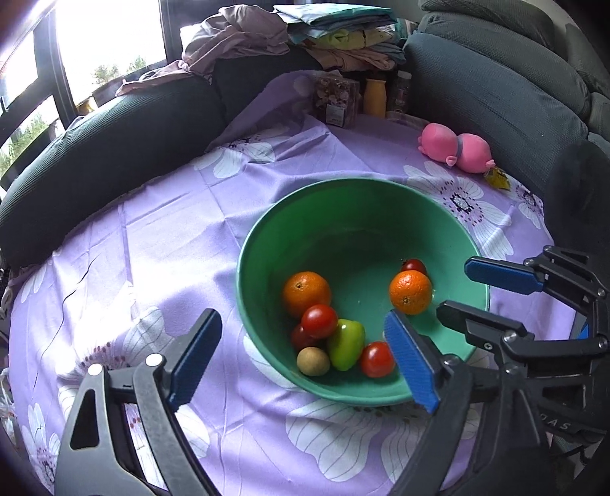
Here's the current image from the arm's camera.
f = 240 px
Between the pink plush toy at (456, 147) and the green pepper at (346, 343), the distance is 460 mm.
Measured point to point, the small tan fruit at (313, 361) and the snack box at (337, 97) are 520 mm apart.
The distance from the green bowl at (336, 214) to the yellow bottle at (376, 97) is 510 mm.
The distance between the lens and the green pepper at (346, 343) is 176 mm.
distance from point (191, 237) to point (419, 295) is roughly 284 mm
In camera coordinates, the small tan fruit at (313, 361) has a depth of 169 mm.
